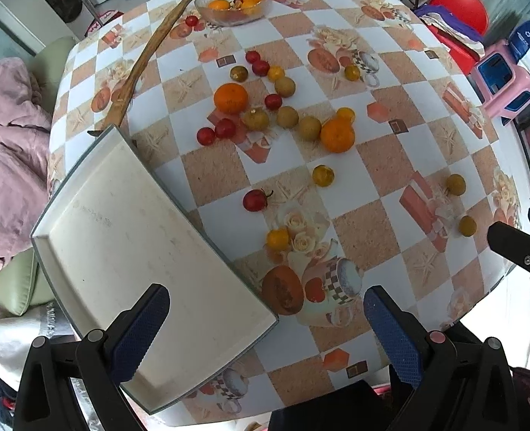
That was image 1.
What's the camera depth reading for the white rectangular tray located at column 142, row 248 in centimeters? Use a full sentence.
In this image, the depth of the white rectangular tray located at column 142, row 248 is roughly 23.5 centimetres.
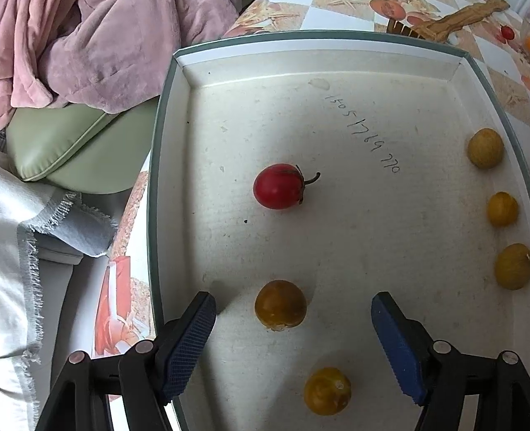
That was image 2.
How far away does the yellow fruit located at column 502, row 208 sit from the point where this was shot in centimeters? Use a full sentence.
Along the camera's viewing axis, the yellow fruit located at column 502, row 208 is 10.3 centimetres out.
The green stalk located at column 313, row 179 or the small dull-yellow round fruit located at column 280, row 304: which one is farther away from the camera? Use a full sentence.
Of the pair the green stalk located at column 313, row 179 and the small dull-yellow round fruit located at column 280, row 304, the one farther out is the green stalk.
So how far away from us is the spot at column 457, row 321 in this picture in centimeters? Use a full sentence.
The spot at column 457, row 321 lies at roughly 10.3 centimetres from the camera.
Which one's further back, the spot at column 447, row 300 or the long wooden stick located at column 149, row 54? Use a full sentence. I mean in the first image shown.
As for the spot at column 447, row 300 and the long wooden stick located at column 149, row 54, the farther away is the long wooden stick located at column 149, row 54.
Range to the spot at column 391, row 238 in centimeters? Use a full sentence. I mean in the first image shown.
The camera sees the spot at column 391, row 238 at a depth of 23.2 centimetres.
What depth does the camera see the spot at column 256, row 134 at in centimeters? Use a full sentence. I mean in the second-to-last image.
The scene depth at the spot at column 256, row 134 is 25.4 centimetres.
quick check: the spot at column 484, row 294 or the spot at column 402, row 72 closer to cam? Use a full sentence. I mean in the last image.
In the depth comparison of the spot at column 484, row 294 and the spot at column 402, row 72, the closer one is the spot at column 484, row 294.
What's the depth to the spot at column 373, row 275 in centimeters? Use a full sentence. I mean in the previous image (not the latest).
The distance from the camera to the spot at column 373, row 275 is 22.8 centimetres.
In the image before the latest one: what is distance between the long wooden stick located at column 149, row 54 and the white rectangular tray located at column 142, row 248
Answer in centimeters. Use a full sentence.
The distance of the long wooden stick located at column 149, row 54 from the white rectangular tray located at column 142, row 248 is about 30.3 centimetres.
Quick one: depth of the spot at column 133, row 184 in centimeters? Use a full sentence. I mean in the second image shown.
The camera is separated from the spot at column 133, row 184 by 63.8 centimetres.
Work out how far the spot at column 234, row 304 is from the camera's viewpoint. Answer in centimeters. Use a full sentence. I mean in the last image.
Relative to the camera, the spot at column 234, row 304 sits at a depth of 12.0 centimetres.
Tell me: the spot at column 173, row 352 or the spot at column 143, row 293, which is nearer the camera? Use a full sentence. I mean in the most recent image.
Weighing the spot at column 173, row 352 against the spot at column 143, row 293 for camera distance, the nearer is the spot at column 173, row 352.
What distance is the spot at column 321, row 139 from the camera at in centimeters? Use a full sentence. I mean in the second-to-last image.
The estimated depth of the spot at column 321, row 139 from the camera is 23.3 centimetres.
